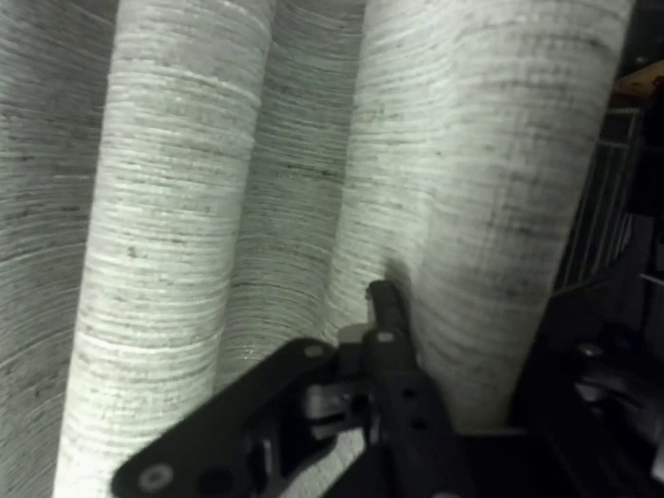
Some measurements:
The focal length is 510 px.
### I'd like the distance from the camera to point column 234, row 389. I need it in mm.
106

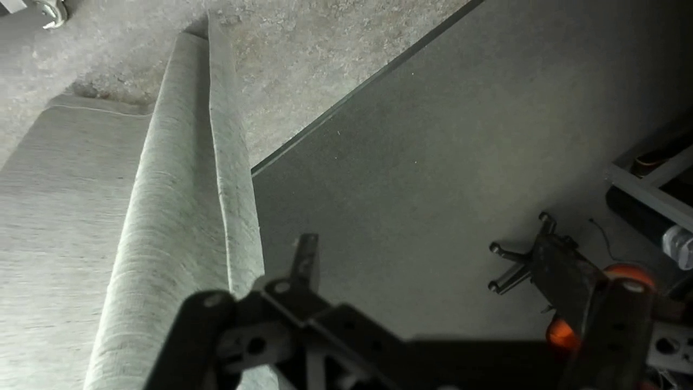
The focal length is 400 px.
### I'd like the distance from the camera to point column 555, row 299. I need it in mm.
142

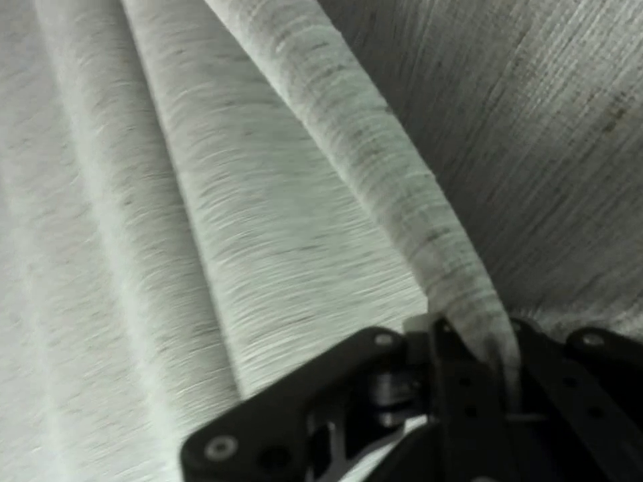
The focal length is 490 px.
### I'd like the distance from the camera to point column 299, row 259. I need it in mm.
271

